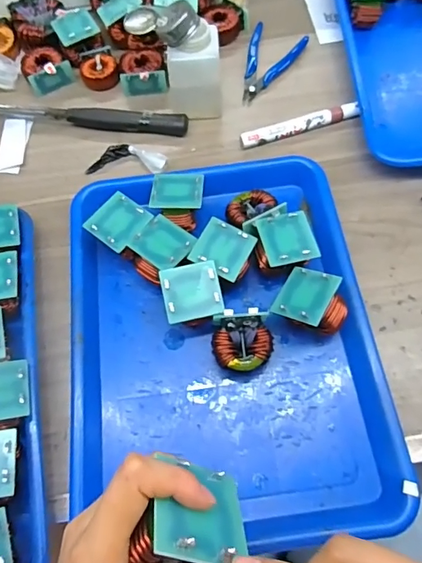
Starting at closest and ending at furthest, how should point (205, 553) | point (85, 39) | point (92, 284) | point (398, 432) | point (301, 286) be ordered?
point (205, 553) < point (398, 432) < point (301, 286) < point (92, 284) < point (85, 39)

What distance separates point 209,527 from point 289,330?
0.222 m

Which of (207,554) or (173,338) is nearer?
(207,554)

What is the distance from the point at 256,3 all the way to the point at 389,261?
396 mm

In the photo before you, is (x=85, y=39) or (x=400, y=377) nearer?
(x=400, y=377)

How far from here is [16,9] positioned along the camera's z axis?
541 mm

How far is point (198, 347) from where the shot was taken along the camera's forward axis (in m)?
0.396

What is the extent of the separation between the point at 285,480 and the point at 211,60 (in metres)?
0.393

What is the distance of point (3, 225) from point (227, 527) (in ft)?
1.072

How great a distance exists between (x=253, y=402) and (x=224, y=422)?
29mm

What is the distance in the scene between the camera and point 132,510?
189mm

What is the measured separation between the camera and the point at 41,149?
504mm

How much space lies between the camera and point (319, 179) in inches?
17.00

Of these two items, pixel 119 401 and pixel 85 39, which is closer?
pixel 119 401

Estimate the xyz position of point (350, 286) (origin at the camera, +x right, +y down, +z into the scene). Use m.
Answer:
(0.120, 0.005, 0.387)

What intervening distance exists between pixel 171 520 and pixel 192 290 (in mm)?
203

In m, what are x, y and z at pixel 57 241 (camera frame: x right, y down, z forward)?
(-0.157, -0.041, 0.457)

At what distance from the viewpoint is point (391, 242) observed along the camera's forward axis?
1.430 feet

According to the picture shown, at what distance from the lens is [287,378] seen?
38.3 centimetres

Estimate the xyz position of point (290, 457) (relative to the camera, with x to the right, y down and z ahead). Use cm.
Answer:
(6.2, 13.8, 35.6)

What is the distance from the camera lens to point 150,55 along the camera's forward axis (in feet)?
1.723

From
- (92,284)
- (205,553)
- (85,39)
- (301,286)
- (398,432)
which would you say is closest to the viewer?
(205,553)

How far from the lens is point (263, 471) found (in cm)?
35.1
